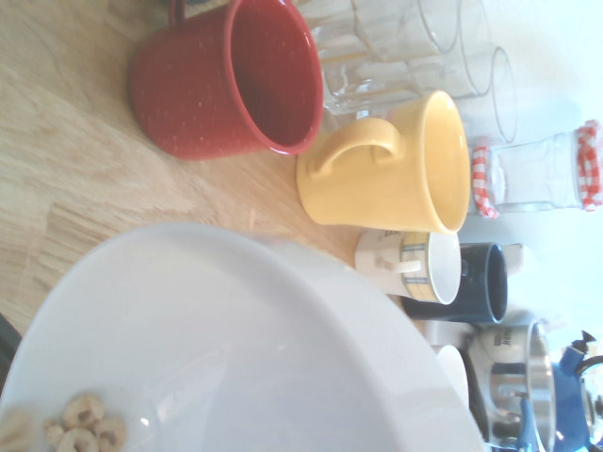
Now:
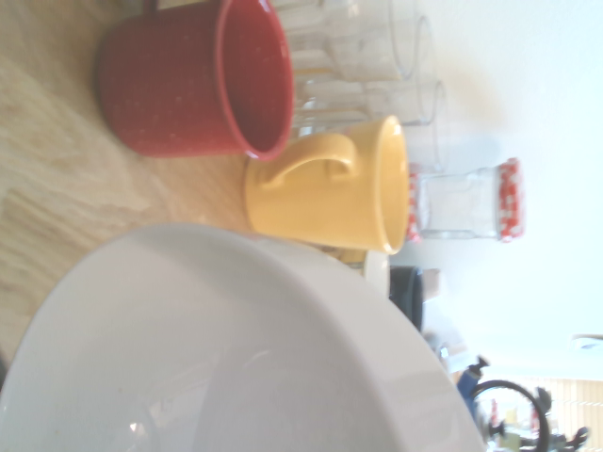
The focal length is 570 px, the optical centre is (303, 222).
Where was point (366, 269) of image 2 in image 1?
[429, 251]
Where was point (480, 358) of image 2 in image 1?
[584, 333]
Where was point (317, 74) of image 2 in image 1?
[356, 58]
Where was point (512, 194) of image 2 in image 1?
[590, 159]
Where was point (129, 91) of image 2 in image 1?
[156, 101]
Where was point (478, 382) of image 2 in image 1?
[583, 358]
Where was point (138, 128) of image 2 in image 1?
[170, 135]
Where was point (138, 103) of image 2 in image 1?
[166, 111]
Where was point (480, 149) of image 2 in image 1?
[558, 112]
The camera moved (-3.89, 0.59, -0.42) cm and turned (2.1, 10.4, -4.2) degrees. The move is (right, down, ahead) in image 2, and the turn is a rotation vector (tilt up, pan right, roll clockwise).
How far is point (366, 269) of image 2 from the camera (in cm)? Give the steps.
Same point in image 1: (429, 251)
Lens distortion: small
Corrected for the turn = (429, 251) rotated by (-2.1, -10.4, 4.2) degrees = (321, 276)
Disparity in x = 321 − 366 = -45 px
Pixels from centre = 321 − 303 = 18 px
Depth = (focal length × move right − pixels from centre × move ahead) ÷ disparity = (570 × (-3.89) − 18 × (-0.42)) ÷ (-45) = (-2217.3 − (-7.56)) ÷ (-45) = -2209.74 ÷ (-45) = 49.1 cm
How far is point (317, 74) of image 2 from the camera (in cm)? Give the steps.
Same point in image 1: (356, 58)
Lens distortion: small
Corrected for the turn = (356, 58) rotated by (-2.1, -10.4, 4.2) degrees = (263, 81)
Disparity in x = 263 − 317 = -54 px
Pixels from centre = 263 − 303 = -40 px
Depth = (focal length × move right − pixels from centre × move ahead) ÷ disparity = (570 × (-3.89) − (-40) × (-0.42)) ÷ (-54) = (-2217.3 − 16.8) ÷ (-54) = -2234.1 ÷ (-54) = 41.4 cm
